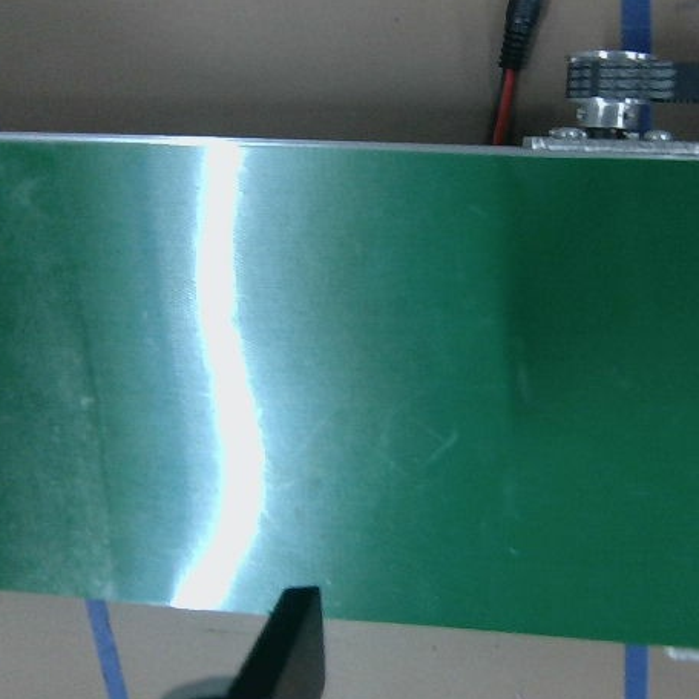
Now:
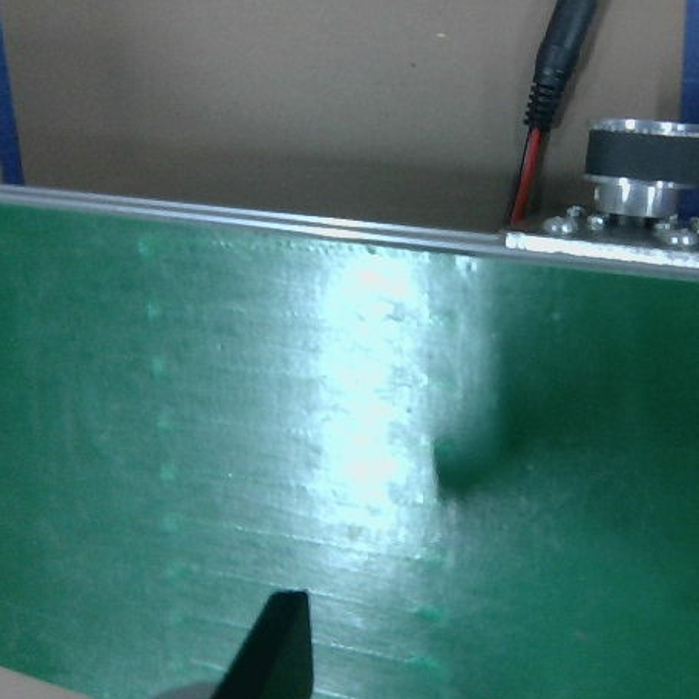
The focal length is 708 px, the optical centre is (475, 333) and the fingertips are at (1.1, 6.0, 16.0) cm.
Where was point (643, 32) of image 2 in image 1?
out of view
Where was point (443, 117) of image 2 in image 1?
[427, 63]
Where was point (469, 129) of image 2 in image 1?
[449, 74]
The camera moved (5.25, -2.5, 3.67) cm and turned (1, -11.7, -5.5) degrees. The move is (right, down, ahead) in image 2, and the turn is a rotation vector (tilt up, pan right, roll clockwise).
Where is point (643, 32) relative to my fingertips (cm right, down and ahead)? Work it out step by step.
Same point in image 1: out of view, so can't triangulate
Depth ≈ 19.4 cm
Right of the camera = (x − centre x) × depth / focal length = (643 − 475) × 19.4 / 708 = 4.6 cm
Down from the camera = (y − centre y) × depth / focal length = (32 − 333) × 19.4 / 708 = -8.2 cm
From the fingertips = (right, down, depth) − fingertips = (4.6, -8.2, 19.4) − (1.1, 6.0, 16.0) = (3.5, -14.2, 3.4) cm
Between the fingers? no
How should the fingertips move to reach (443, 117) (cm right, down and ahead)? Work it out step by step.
Same point in image 1: (427, 63)
Lens distortion: small
With the camera's turn undone = (427, 63) rotated by (-1, 11.7, 5.5) degrees = (598, 78)
Parallax in x = 598 − 443 = 155 px
Pixels from centre = 598 − 475 = 123 px
Depth = (focal length × move right − pixels from centre × move ahead) / parallax = (708 × 5.25 − 123 × 3.67) / 155 = (3717 − 451.41) / 155 = 3265.59 / 155 = 21.1 cm
Right of the camera = (x − centre x) × depth / focal length = (443 − 475) × 21.1 / 708 = -1.0 cm
Down from the camera = (y − centre y) × depth / focal length = (117 − 333) × 21.1 / 708 = -6.4 cm
From the fingertips = (right, down, depth) − fingertips = (-1.0, -6.4, 21.1) − (1.1, 6.0, 16.0) = (-2.1, -12.4, 5.1) cm
Between the fingers? no
